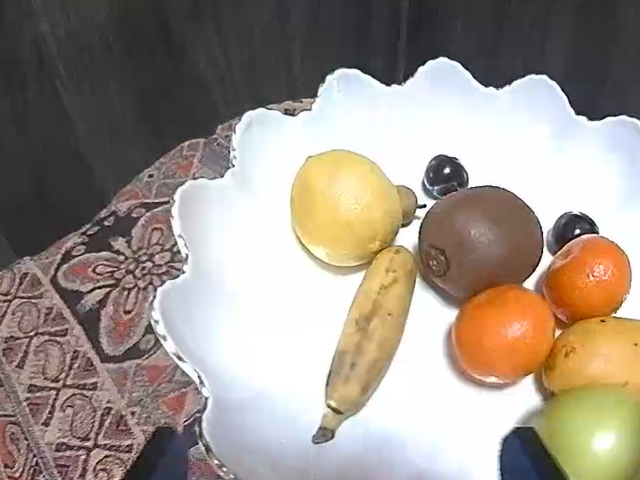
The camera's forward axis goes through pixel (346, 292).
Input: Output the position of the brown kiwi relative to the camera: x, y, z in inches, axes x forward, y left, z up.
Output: (8.9, -2.5, 1.1)
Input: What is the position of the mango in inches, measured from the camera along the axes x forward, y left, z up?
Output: (7.7, -4.7, -1.0)
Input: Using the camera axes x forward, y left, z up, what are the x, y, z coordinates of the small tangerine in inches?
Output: (8.6, -4.5, 0.4)
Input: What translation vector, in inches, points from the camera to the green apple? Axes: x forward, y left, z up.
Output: (6.3, -3.5, -2.0)
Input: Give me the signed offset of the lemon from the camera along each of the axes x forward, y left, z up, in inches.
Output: (9.4, 0.0, 1.7)
